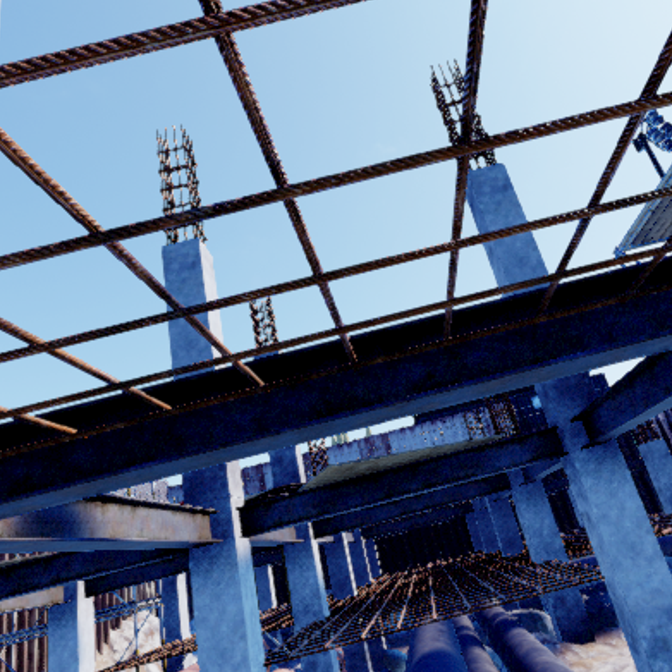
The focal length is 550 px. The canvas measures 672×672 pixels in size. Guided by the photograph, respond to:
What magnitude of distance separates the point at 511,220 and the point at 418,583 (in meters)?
10.1

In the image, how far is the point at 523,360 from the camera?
104 inches

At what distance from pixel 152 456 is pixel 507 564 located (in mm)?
12053

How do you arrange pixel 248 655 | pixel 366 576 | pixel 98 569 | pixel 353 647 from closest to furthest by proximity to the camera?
pixel 248 655 < pixel 98 569 < pixel 353 647 < pixel 366 576

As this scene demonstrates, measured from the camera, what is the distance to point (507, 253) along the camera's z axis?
7.95m

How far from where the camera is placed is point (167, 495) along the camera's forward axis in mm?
33393

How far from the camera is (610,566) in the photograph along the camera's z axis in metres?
6.46

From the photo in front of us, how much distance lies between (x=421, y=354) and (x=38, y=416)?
1.86m

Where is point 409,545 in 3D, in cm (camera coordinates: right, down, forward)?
(412, 1118, 2984)

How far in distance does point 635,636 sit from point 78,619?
10.7 m

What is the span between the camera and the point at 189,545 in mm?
6693

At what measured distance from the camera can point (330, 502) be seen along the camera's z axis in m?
7.42

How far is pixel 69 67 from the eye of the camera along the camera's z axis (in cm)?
88

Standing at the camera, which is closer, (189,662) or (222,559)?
(222,559)

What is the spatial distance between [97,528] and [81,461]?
2.37 m

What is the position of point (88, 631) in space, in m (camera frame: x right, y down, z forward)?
(-5.11, 6.17, 12.32)

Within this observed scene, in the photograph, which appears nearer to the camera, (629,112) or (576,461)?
(629,112)

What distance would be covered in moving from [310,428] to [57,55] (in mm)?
1949

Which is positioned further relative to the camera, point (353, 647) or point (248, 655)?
point (353, 647)

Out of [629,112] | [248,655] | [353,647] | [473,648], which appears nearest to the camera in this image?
[629,112]

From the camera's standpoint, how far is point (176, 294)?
8560mm

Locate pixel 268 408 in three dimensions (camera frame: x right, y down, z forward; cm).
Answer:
(-31, 35, 276)

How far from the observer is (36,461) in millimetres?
2850
